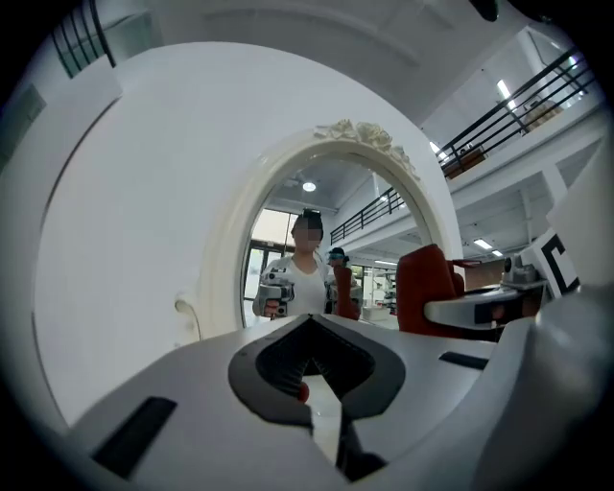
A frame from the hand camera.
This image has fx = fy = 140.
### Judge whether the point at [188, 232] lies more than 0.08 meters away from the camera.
Yes.

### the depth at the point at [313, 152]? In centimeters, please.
Approximately 26.7 centimeters.

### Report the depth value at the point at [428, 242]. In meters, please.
0.331 meters.

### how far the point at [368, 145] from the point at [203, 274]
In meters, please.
They're about 0.412 meters apart.

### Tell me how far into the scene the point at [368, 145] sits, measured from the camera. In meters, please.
About 0.292 meters.

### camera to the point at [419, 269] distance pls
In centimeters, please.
Looks like 13.3 centimeters.

